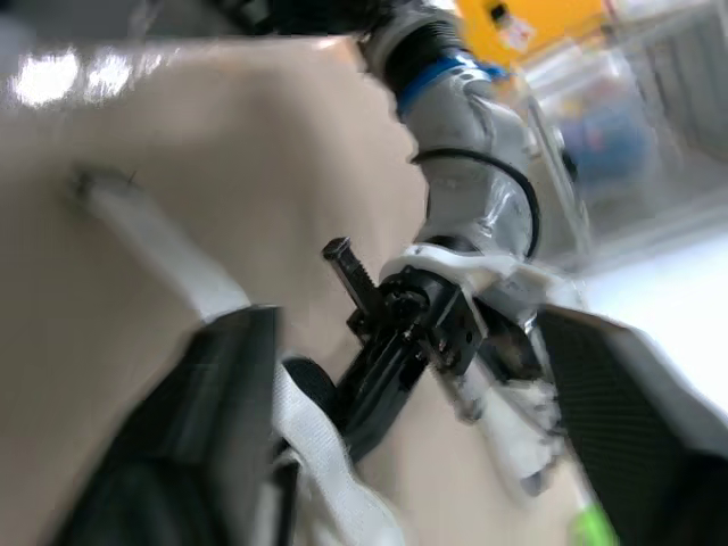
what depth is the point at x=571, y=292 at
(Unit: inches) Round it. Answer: I'd estimate 7 inches.
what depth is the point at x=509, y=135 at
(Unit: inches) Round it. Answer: I'd estimate 10 inches.
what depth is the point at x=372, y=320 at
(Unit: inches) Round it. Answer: I'd estimate 8 inches.
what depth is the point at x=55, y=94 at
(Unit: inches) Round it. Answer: I'd estimate 7 inches.
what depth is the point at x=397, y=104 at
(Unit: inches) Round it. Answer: I'd estimate 11 inches.
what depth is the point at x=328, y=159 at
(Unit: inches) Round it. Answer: I'd estimate 14 inches.
